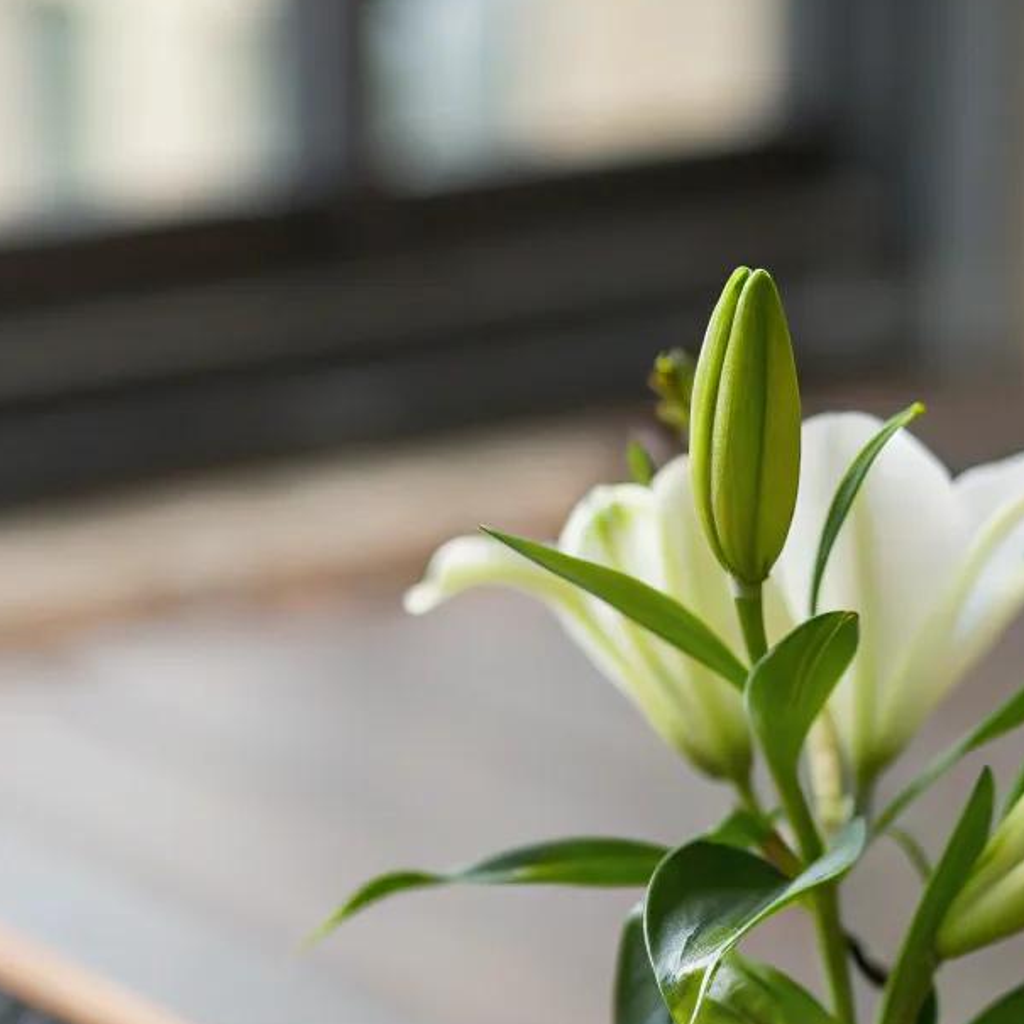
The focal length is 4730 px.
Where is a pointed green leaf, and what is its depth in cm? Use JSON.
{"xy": [522, 867], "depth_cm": 102.6}
